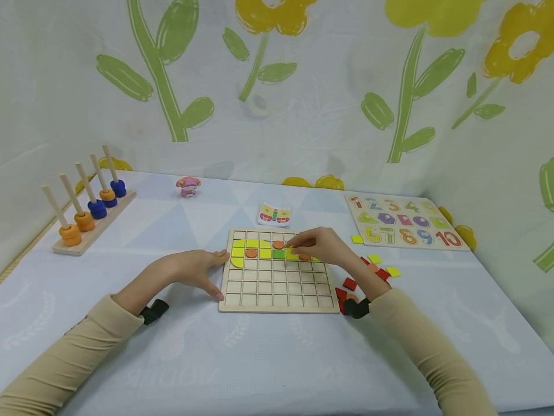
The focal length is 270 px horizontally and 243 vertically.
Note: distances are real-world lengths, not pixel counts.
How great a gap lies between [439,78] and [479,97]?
5.85 inches

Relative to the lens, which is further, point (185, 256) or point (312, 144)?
point (312, 144)

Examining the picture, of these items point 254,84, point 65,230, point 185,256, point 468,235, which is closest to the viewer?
point 185,256

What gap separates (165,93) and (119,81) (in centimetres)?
9.4

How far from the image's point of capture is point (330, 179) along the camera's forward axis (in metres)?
0.83

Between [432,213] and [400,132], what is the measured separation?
0.931 feet

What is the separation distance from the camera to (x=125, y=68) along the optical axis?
0.61m

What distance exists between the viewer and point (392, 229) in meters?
0.71

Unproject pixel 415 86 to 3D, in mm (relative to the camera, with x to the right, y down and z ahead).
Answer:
(347, -337, 659)

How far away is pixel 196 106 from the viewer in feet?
2.20

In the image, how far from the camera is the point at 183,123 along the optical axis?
0.70m

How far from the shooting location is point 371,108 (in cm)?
69.8

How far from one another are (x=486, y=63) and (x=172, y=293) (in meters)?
0.93

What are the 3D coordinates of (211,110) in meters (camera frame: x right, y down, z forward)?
(-0.164, -0.269, 0.684)

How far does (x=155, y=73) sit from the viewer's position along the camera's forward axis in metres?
0.62

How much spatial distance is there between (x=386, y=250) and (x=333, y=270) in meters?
0.17

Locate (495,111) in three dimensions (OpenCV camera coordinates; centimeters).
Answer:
(56.3, -27.6, 67.2)

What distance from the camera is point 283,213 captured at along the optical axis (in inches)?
27.71

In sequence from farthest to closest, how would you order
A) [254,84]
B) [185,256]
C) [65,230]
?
[254,84]
[65,230]
[185,256]

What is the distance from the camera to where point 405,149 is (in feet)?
2.53

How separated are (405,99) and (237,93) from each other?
42.6 cm

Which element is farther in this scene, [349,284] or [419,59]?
[419,59]

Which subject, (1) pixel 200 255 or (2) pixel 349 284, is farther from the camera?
(2) pixel 349 284
